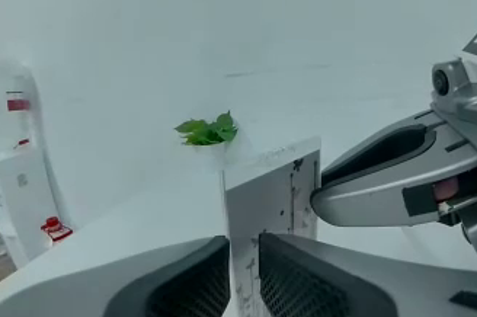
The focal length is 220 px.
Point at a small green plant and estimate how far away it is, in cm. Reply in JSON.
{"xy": [198, 131], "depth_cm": 65.0}
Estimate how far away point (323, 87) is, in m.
0.640
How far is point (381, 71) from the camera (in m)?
0.598
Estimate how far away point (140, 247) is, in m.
0.316
